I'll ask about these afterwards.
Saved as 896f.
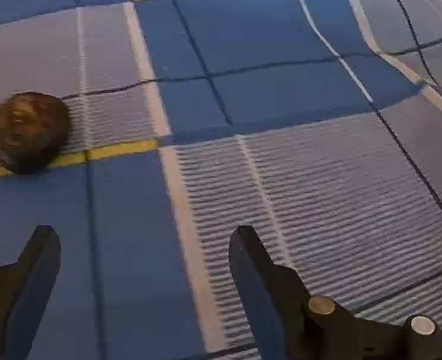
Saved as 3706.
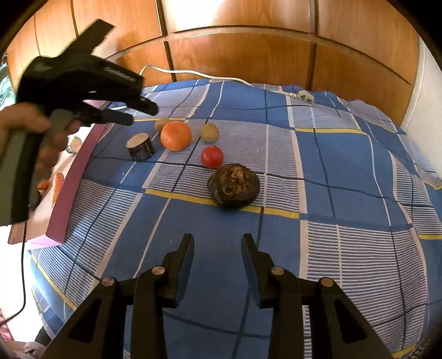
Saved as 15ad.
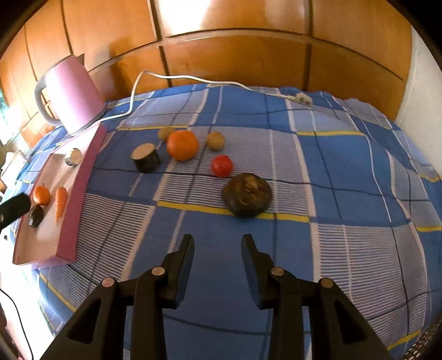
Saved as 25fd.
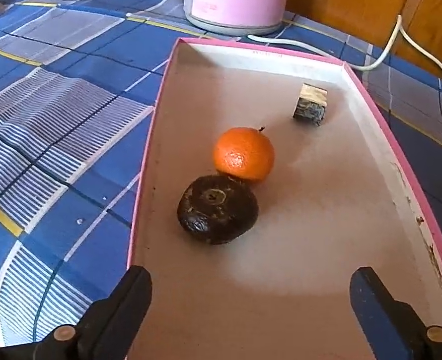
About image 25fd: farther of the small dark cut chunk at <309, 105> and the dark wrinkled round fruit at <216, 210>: the small dark cut chunk
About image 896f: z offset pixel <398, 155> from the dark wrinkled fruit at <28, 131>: 0.034 m
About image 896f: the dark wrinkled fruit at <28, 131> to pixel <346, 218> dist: 0.156 m
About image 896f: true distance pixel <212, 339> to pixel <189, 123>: 0.112 m
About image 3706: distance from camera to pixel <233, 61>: 0.344 m
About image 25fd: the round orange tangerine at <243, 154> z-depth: 0.183 m
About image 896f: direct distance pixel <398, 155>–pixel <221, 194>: 0.104 m
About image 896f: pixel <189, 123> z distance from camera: 0.194 m
